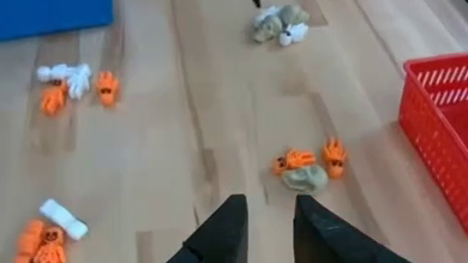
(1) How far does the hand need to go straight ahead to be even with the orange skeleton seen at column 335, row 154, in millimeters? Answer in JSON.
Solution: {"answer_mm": 197}
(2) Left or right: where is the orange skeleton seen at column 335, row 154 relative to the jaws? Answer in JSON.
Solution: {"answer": "right"}
